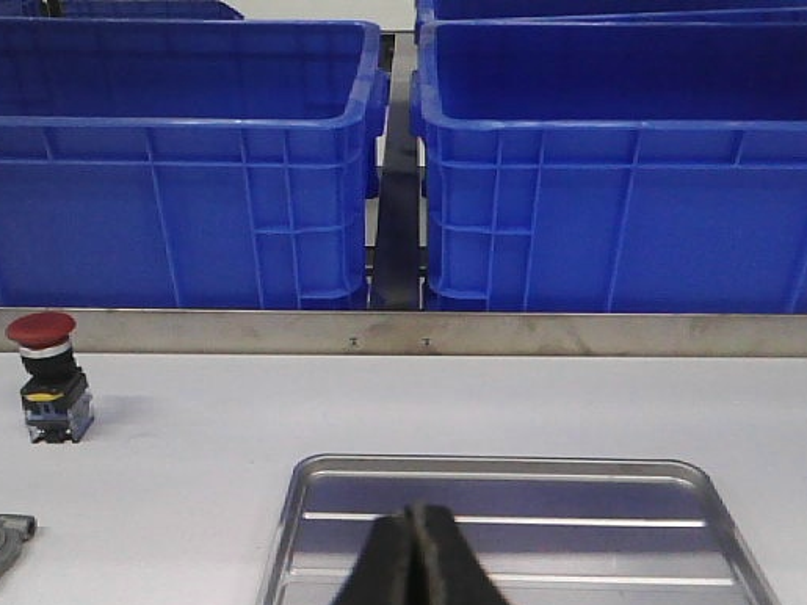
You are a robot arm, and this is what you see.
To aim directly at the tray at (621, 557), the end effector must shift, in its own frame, down.
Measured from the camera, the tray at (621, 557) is 0.39 metres away.
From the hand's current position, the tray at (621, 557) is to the right.
